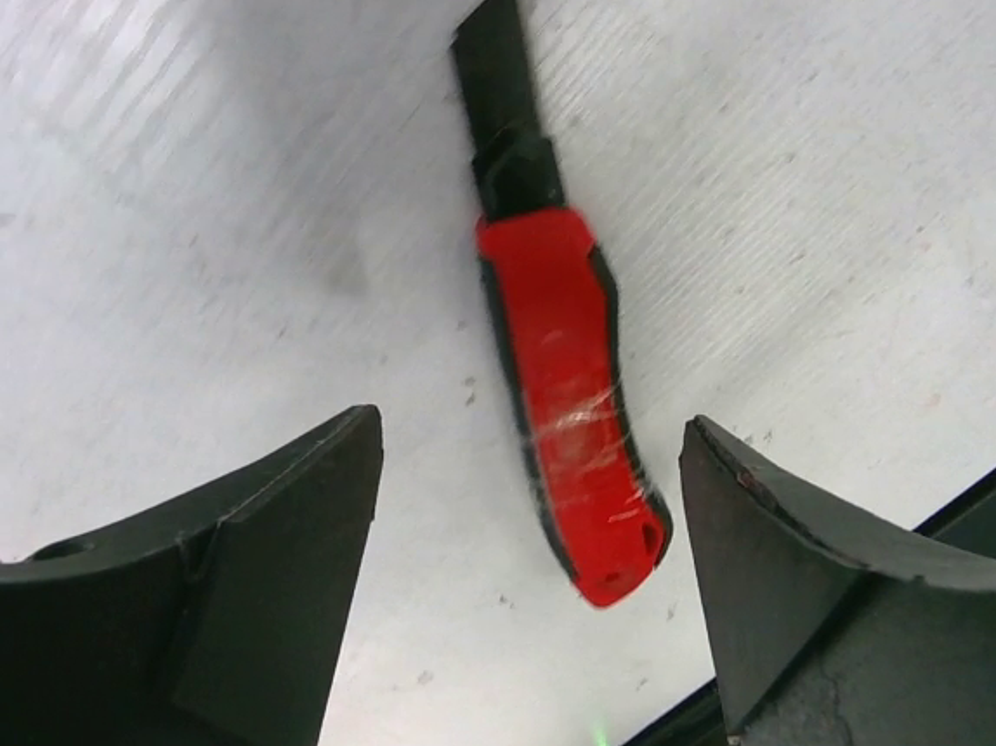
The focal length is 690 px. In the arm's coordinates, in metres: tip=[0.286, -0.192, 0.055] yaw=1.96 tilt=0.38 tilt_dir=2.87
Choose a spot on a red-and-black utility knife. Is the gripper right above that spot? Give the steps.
Red-and-black utility knife: pixel (549, 281)
Spot straight below the gripper: (501, 342)
Error right in the picture ≈ 0.013 m
Error up in the picture ≈ 0.018 m
Picture right, in the arm's axes = (cos(yaw), sin(yaw)) = (cos(1.96), sin(1.96)) = (-0.379, 0.925)
Picture up, in the arm's axes = (-sin(yaw), cos(yaw)) = (-0.925, -0.379)
Move = error right × picture right + error up × picture up = 0.013 × (-0.379, 0.925) + 0.018 × (-0.925, -0.379) = (-0.022, 0.005) m
Target = tip + move = (0.286, -0.192) + (-0.022, 0.005) = (0.264, -0.187) m
Distance to move = √((-0.022)² + 0.005²) = 0.023 m
Lined up (within 0.02 m)? 0.023 ≥ 0.02, so no
